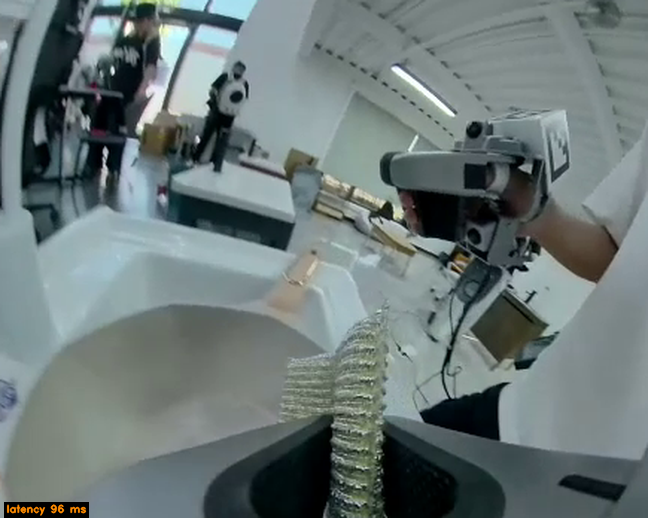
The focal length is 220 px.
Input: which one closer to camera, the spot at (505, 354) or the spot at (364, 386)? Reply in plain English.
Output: Of the spot at (505, 354) and the spot at (364, 386), nearest the camera position is the spot at (364, 386).
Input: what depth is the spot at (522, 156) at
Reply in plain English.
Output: Looking through the camera, the spot at (522, 156) is about 13.8 centimeters away.
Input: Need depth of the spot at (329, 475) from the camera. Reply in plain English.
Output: From the viewpoint of this photo, the spot at (329, 475) is 7.2 centimeters away.
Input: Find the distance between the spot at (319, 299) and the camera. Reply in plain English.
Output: The estimated depth of the spot at (319, 299) from the camera is 30.8 centimeters.
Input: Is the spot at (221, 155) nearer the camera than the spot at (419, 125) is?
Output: yes
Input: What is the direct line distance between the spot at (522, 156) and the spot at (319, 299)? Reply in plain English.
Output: The distance from the spot at (522, 156) to the spot at (319, 299) is 27.6 centimeters.
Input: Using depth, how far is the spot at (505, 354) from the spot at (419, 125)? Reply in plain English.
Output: distance from the spot at (505, 354) to the spot at (419, 125) is roughly 484.8 centimeters
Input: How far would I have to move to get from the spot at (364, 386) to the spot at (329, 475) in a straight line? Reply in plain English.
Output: The distance of the spot at (364, 386) from the spot at (329, 475) is about 4.8 centimeters.
